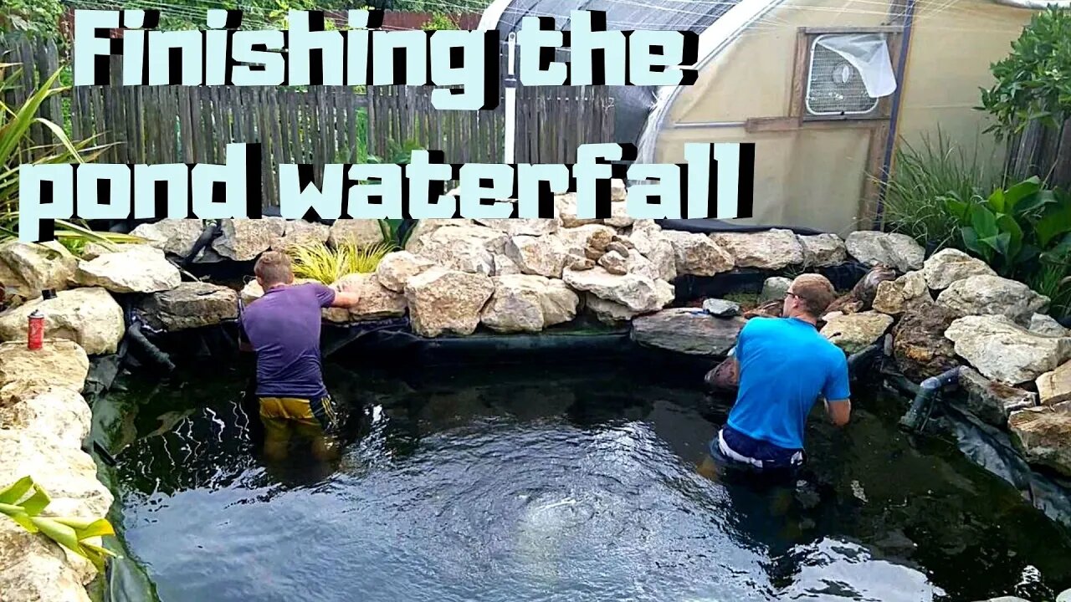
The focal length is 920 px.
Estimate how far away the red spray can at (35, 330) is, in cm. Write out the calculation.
Edges: (36, 310), (35, 350)
Physical size ≈ 18.8 cm
Apparent size = √((36 − 35)² + (350 − 310)²) = 40 px
Distance from the camera = focal length × physical size / apparent size = 920 × 18.8 / 40 = 432.4 cm
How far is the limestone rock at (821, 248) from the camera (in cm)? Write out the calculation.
Edges: (802, 250), (846, 250)
Physical size ≈ 31.7 cm
Apparent size = 846 − 802 = 44 px
Distance from the camera = focal length × physical size / apparent size = 920 × 31.7 / 44 = 662.8 cm
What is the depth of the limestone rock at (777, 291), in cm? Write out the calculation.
Edges: (759, 302), (791, 280)
Physical size ≈ 27.0 cm
Apparent size = √((791 − 759)² + (302 − 280)²) = 39 px
Distance from the camera = focal length × physical size / apparent size = 920 × 27.0 / 39 = 636.9 cm
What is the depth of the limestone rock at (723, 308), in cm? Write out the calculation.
Edges: (702, 305), (740, 311)
Physical size ≈ 24.4 cm
Apparent size = √((740 − 702)² + (311 − 305)²) = 38 px
Distance from the camera = focal length × physical size / apparent size = 920 × 24.4 / 38 = 590.7 cm
